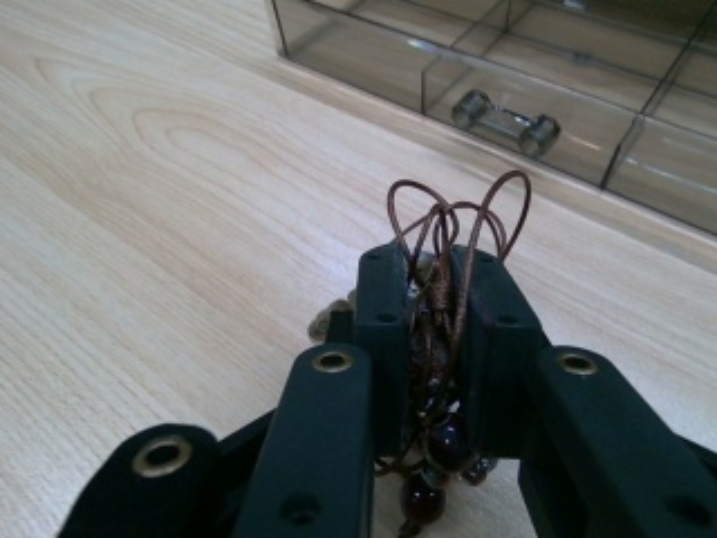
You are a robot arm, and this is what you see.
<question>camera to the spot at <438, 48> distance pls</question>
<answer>16.1 centimetres.</answer>
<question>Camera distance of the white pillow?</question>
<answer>White pillow not found.</answer>
